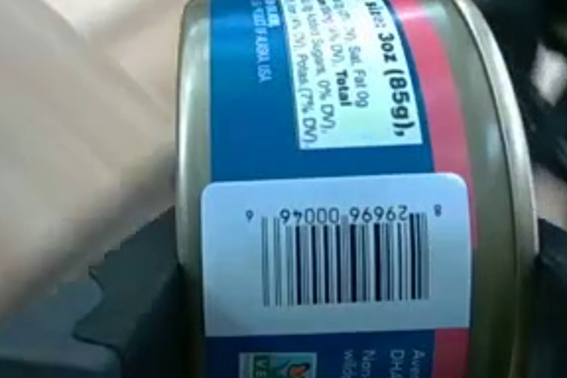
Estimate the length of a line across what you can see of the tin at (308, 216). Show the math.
Actual span ≈ 4.4 cm
Edge pixels: (178, 216), (534, 216)
Span in the image = 534 − 178 = 356 px
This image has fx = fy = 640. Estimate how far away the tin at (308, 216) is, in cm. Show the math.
Depth = focal length × actual span / span in the image = 640 × 4.4 / 356 = 7.9 cm
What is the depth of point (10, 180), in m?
0.236
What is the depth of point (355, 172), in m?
0.078
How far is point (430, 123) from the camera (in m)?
0.081
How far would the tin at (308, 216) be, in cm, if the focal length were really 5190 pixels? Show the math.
Depth = focal length × actual span / span in the image = 5190 × 4.4 / 356 = 64.1 cm
